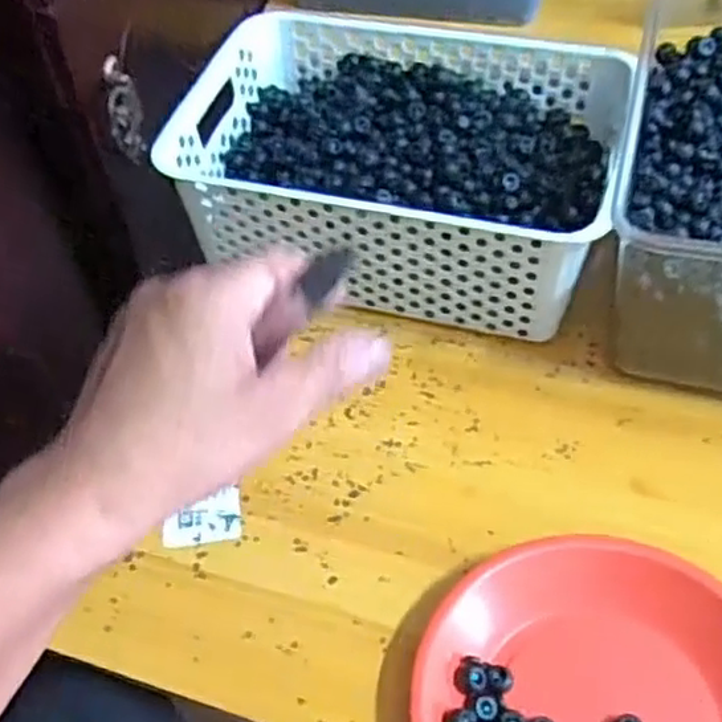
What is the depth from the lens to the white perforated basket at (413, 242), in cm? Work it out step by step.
Edges: (155, 139), (612, 206)
Physical span parallel to the image plane ≈ 34.9 cm
Span in the image = √((612 − 155)² + (206 − 139)²) = 462 px
Focal length ≈ 830 px
Depth = focal length × physical span ÷ span in the image = 830 × 34.9 ÷ 462 = 62.7 cm
